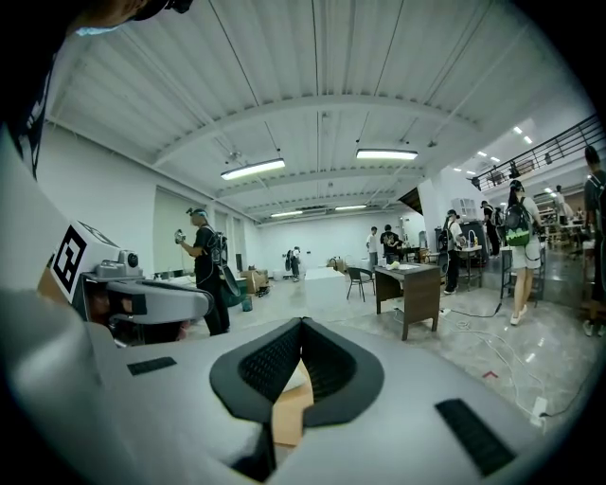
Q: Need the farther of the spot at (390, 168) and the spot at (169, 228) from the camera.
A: The spot at (390, 168).
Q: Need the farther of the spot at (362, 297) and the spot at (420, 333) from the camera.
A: The spot at (362, 297).
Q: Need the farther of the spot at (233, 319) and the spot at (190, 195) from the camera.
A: The spot at (190, 195).
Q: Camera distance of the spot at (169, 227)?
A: ~2.20 m.
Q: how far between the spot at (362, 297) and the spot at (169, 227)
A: ~4.12 m.
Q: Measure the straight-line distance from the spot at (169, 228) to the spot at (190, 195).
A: ~0.91 m.
